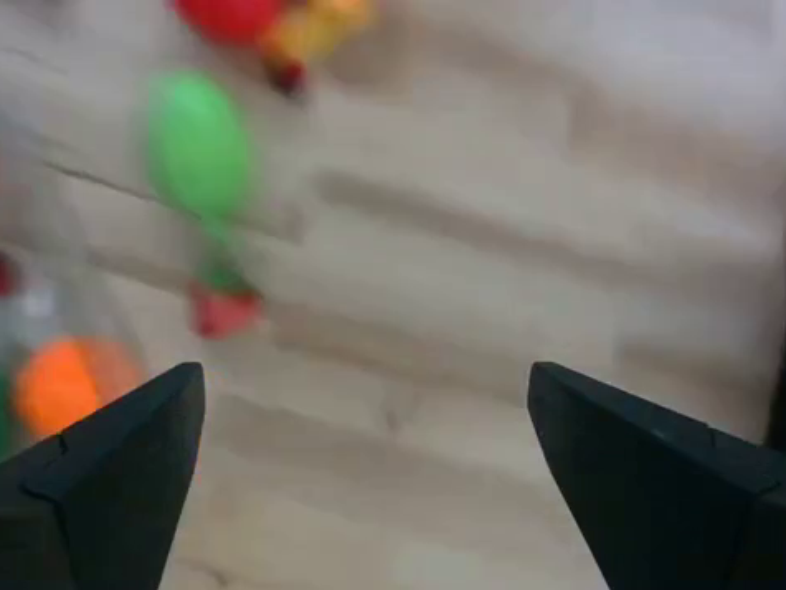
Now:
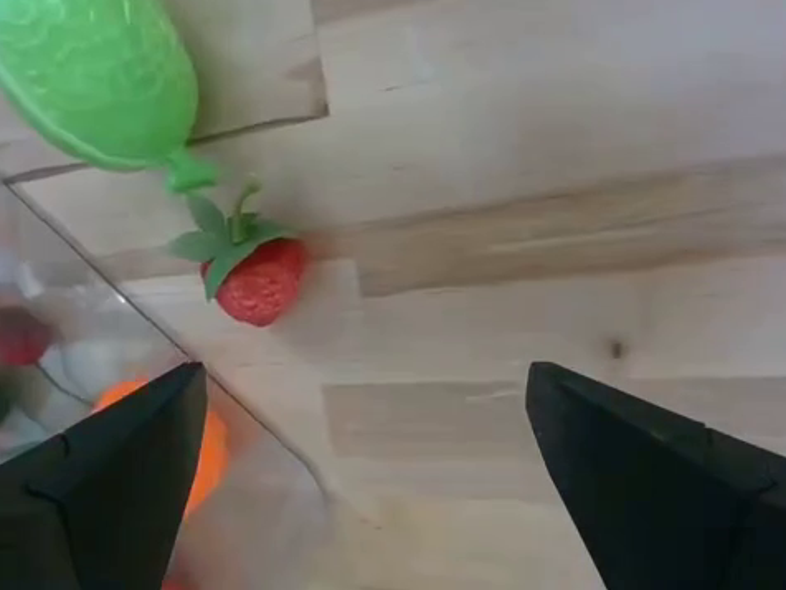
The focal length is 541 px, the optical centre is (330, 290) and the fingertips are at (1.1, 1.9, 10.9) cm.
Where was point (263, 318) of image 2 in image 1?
[207, 333]
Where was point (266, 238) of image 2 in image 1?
[241, 288]
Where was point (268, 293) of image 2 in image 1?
[220, 319]
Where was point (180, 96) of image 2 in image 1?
[243, 190]
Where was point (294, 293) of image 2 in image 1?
[235, 326]
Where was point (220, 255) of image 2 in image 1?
[204, 285]
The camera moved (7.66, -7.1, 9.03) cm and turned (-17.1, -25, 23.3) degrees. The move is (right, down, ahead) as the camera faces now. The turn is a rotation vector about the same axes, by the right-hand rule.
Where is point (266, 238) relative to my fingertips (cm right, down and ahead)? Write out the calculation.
In image 1: (241, 288)
Lens distortion: small
Without the rotation = (241, 288) rotated by (17.1, 25, -23.3) degrees = (450, 110)
Parallax in x = 450 - 266 = 184 px
Pixels from centre = 450 - 330 = 120 px
Depth = (focal length · move right - pixels from centre · move ahead) / parallax = (541 · 7.66 - 120 · 9.03) / 184 = (4144.06 - 1083.6) / 184 = 3060.46 / 184 = 16.6 cm
Right of the camera = (x - centre x) · depth / focal length = (266 - 330) · 16.6 / 541 = -2.0 cm
Down from the camera = (y - centre y) · depth / focal length = (238 - 290) · 16.6 / 541 = -1.6 cm
Offset = (right, down, depth) - fingertips = (-2.0, -1.6, 16.6) - (1.1, 1.9, 10.9) = (-3.1, -3.5, 5.7) cm
If I closed now, would that point be between the fingertips? no
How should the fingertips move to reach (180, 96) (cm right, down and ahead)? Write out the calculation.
In image 1: (243, 190)
Lens distortion: small
Without the rotation = (243, 190) rotated by (17.1, 25, -23.3) degrees = (409, 7)
Parallax in x = 409 - 180 = 229 px
Pixels from centre = 409 - 330 = 79 px
Depth = (focal length · move right - pixels from centre · move ahead) / parallax = (541 · 7.66 - 79 · 9.03) / 229 = (4144.06 - 713.37) / 229 = 3430.69 / 229 = 15.0 cm
Right of the camera = (x - centre x) · depth / focal length = (180 - 330) · 15.0 / 541 = -4.2 cm
Down from the camera = (y - centre y) · depth / focal length = (96 - 290) · 15.0 / 541 = -5.4 cm
Offset = (right, down, depth) - fingertips = (-4.2, -5.4, 15.0) - (1.1, 1.9, 10.9) = (-5.3, -7.3, 4.1) cm
If I closed now, would that point be between the fingertips? no
